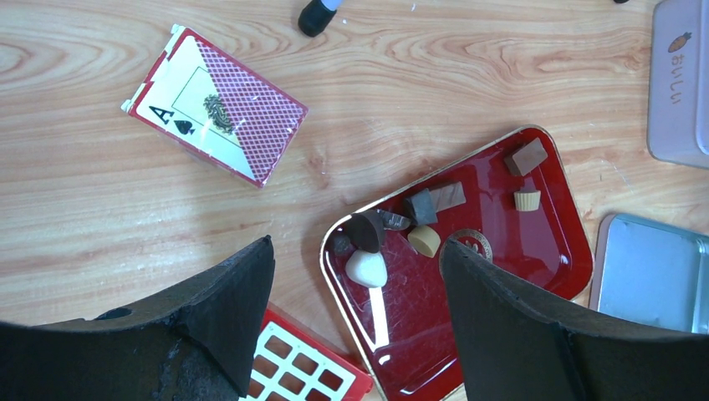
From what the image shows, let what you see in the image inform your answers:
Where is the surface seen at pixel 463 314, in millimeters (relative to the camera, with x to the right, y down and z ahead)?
(34, 37, 120)

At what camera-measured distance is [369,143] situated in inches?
11.25

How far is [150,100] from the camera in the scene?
0.215m

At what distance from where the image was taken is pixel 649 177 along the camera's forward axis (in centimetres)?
40.1

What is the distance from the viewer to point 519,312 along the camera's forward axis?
80mm

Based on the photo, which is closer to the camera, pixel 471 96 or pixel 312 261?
pixel 312 261

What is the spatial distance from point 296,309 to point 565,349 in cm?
22.5

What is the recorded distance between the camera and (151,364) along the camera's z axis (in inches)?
2.39

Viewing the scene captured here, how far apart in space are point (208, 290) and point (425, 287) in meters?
0.232

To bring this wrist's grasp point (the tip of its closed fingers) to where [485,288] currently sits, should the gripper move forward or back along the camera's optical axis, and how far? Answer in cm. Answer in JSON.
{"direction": "back", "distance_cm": 5.0}

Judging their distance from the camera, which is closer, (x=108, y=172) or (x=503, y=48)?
(x=108, y=172)

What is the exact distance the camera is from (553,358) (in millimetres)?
66

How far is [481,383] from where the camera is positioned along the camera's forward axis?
0.104 metres

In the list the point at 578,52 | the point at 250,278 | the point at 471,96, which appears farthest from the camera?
the point at 578,52

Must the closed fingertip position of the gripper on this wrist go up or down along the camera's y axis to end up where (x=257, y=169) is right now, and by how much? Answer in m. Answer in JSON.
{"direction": "up", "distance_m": 0.040}

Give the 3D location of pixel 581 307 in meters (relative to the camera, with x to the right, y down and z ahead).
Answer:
(0.051, 0.024, 0.084)

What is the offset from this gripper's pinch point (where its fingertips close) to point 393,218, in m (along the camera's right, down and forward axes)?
(0.026, -0.006, 0.122)

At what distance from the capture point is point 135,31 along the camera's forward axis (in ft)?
0.755

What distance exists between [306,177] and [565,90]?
27.7 centimetres

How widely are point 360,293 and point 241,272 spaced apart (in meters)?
0.182

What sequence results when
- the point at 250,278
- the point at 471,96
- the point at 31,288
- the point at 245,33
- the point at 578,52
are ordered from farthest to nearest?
the point at 578,52
the point at 471,96
the point at 245,33
the point at 31,288
the point at 250,278

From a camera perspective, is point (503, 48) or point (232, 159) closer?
point (232, 159)

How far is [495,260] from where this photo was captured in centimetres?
32.5

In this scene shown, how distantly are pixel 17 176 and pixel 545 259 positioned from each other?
0.407 m

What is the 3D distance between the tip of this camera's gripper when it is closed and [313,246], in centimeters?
12.6

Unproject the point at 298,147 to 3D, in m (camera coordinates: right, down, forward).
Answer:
(-0.046, -0.041, 0.267)

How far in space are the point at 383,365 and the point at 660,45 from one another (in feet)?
1.476
